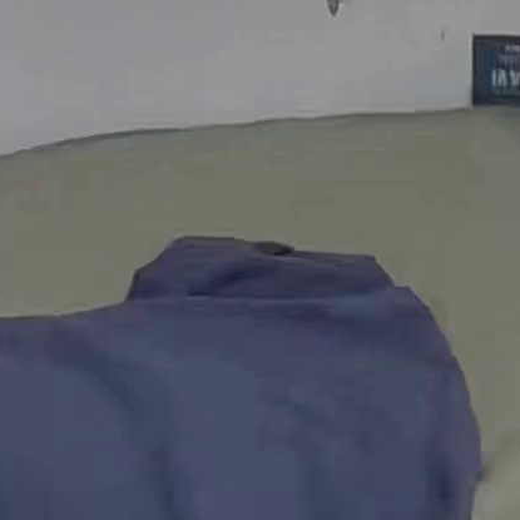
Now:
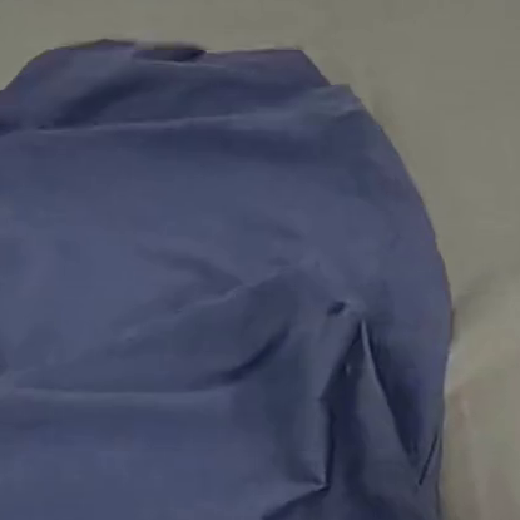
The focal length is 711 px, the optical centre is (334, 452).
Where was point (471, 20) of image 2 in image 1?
[503, 236]
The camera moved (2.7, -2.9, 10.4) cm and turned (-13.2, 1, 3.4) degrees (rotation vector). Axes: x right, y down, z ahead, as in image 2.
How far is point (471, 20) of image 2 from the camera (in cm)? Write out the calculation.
In image 1: (503, 236)
Lens distortion: too large to triangulate
Depth ≈ 41.8 cm
